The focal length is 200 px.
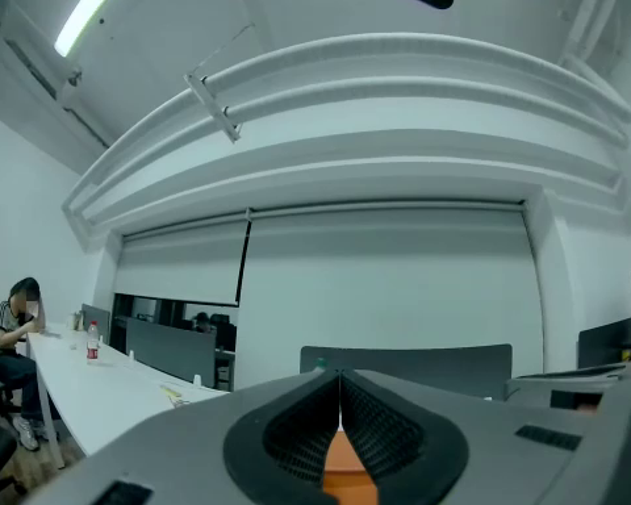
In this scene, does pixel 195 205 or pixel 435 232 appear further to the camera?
pixel 195 205

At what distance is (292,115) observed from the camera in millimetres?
1123

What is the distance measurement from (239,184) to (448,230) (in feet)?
4.086

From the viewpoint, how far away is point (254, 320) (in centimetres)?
109.1

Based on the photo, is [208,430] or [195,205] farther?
[195,205]

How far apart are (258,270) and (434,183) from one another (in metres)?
1.106

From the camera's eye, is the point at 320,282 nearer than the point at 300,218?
Yes

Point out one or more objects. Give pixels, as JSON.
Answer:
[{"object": "box", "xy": [350, 495]}]

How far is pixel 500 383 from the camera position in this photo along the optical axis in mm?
448

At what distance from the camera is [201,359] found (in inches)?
31.00

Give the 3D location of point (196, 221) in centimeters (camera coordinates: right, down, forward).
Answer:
(-93.6, -25.3, 147.1)

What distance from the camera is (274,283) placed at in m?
1.131

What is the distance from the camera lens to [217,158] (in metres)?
1.185

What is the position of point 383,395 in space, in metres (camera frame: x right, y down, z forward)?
(0.028, 0.061, 0.069)

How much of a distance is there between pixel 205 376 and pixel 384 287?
0.960 metres

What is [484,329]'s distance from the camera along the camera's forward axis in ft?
2.389

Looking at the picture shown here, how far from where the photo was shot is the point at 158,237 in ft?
5.355

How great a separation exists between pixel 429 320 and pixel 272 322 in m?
0.821
